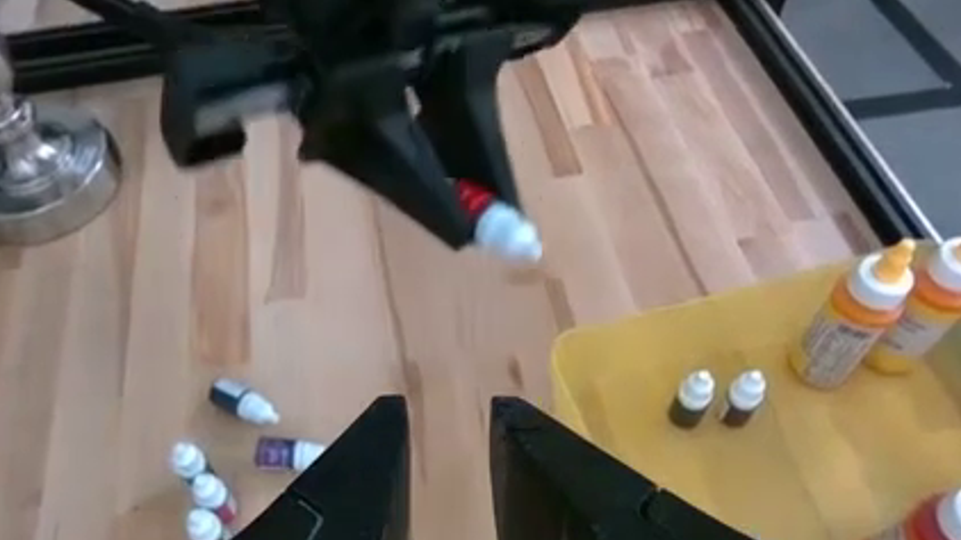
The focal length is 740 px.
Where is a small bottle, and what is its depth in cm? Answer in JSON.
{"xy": [859, 313], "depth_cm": 39.8}
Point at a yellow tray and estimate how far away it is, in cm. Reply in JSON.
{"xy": [814, 475], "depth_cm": 42.7}
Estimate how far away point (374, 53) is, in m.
0.264
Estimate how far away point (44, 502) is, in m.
0.454
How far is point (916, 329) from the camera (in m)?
0.419
